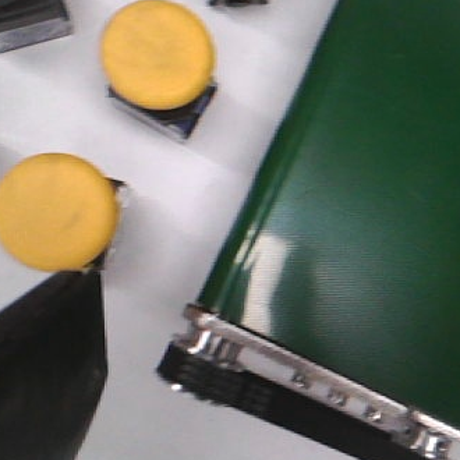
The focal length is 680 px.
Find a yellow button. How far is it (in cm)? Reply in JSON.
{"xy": [55, 207], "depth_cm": 22.0}
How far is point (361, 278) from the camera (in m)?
0.239
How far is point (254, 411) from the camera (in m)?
0.229
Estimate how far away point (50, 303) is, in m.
0.094
